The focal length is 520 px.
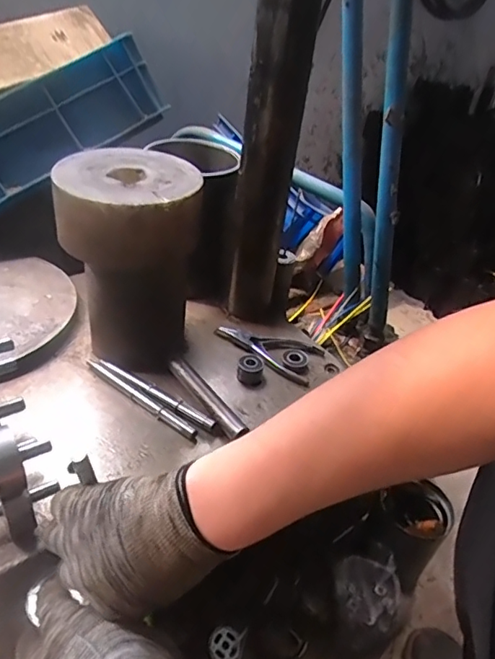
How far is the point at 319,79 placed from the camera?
1.412m

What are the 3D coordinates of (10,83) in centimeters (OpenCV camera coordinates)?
(-32.5, -33.8, 71.2)

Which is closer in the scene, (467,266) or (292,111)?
(292,111)

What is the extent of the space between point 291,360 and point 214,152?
12.76 inches

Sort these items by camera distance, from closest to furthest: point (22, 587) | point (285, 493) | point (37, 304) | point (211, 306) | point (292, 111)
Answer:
point (285, 493) → point (22, 587) → point (292, 111) → point (37, 304) → point (211, 306)

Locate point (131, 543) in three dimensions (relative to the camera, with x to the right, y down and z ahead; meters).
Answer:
(-0.078, 0.144, 0.349)

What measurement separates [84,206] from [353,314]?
480mm

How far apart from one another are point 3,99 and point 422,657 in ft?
3.263

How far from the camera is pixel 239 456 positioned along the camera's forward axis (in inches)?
13.46

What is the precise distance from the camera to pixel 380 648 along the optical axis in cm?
78.6

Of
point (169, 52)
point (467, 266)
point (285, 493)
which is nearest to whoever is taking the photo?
point (285, 493)

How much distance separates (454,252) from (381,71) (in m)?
0.969

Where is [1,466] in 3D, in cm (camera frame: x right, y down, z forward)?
(-18.2, 10.1, 38.3)

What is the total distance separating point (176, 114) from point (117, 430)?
2.763ft

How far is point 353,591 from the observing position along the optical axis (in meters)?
0.785

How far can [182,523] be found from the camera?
1.103ft

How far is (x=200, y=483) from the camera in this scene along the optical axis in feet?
1.117

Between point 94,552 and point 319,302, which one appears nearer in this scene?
point 94,552

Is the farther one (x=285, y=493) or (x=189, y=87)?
(x=189, y=87)

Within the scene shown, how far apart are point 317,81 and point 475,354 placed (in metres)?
1.318

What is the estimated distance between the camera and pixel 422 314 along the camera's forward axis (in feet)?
5.253

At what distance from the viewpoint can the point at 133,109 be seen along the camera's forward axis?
2.540 ft

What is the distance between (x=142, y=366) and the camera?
60.5cm
